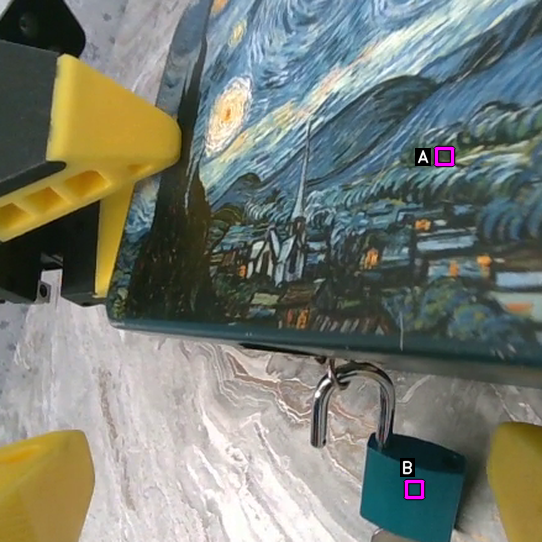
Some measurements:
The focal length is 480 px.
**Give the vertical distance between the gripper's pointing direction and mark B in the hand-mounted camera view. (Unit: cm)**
Looks like 2.7 centimetres down.

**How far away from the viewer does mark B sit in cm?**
Roughly 11.7 centimetres from the viewpoint.

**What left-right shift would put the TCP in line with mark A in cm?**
About 2.2 centimetres to the right, I think.

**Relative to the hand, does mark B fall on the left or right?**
Right for mark B.

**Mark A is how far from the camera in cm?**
I'd say 7.1 centimetres.

